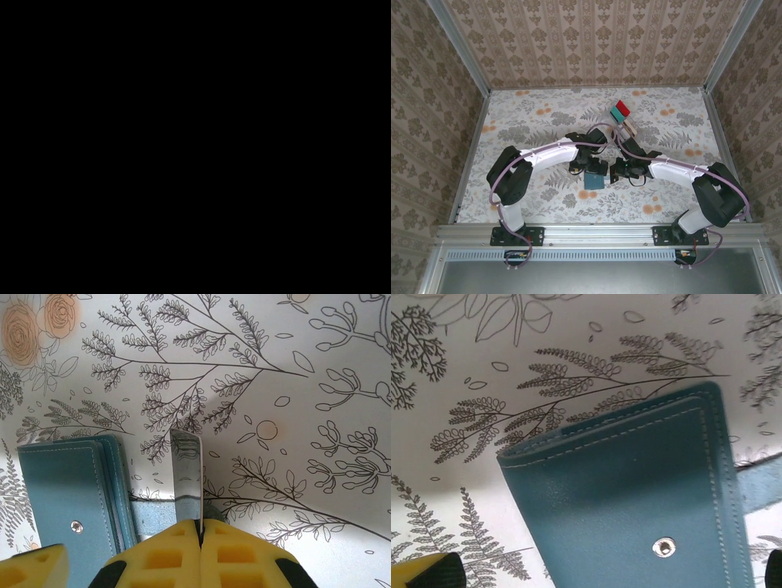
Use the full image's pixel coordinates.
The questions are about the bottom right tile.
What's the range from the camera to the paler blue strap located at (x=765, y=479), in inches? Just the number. 4.9
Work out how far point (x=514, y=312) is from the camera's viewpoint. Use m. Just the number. 0.103
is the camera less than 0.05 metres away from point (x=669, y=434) No
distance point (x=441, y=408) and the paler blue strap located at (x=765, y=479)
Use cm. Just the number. 13.0
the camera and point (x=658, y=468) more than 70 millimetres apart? Yes
